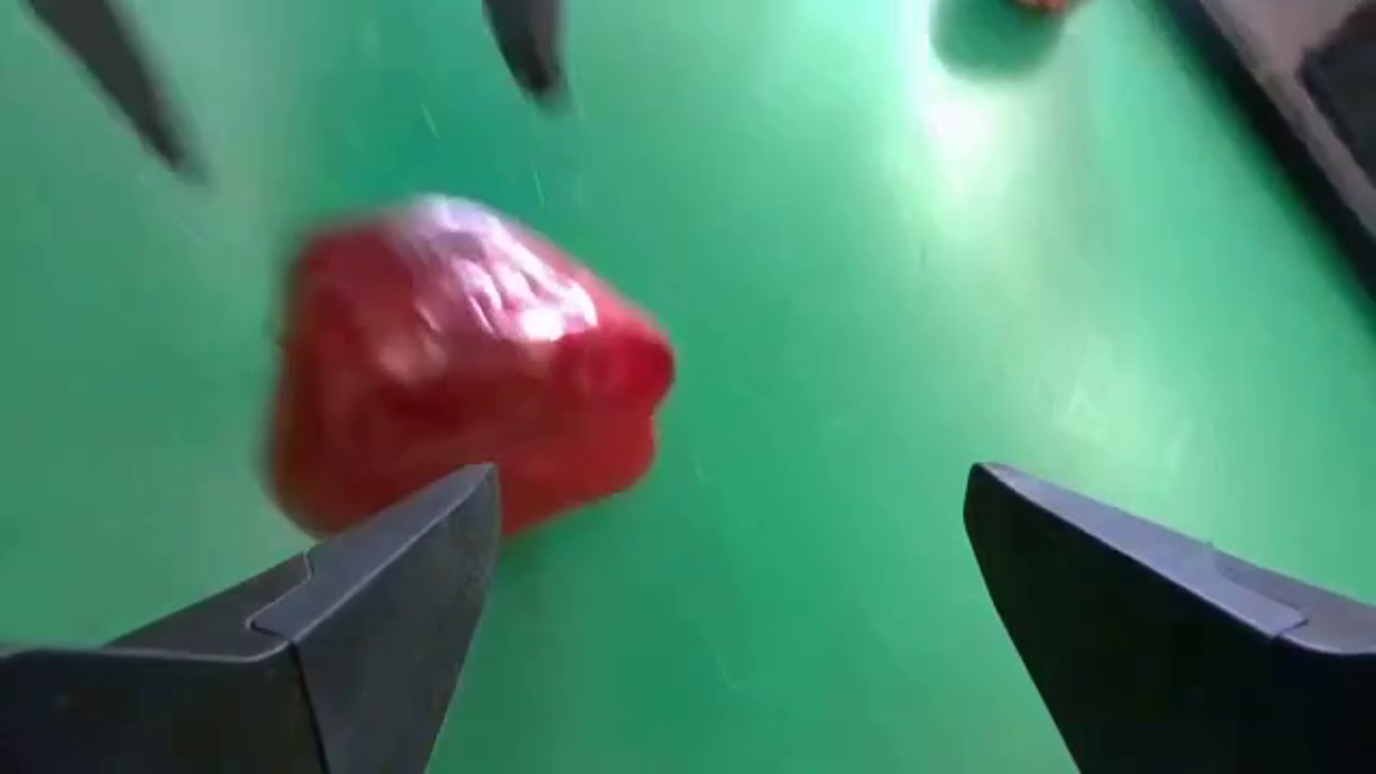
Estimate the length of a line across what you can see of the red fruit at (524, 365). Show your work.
Physical size ≈ 7.9 cm
Edges: (282, 365), (671, 365)
Apparent size = 671 - 282 = 389 px
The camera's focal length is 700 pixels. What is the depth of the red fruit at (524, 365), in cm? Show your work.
Depth = focal length * physical size / apparent size = 700 * 7.9 / 389 = 14.2 cm
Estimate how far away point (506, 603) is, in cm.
18.1
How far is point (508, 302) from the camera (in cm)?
13.7
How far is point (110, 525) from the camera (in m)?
0.162
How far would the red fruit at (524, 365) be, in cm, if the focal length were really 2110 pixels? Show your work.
Depth = focal length * physical size / apparent size = 2110 * 7.9 / 389 = 42.9 cm
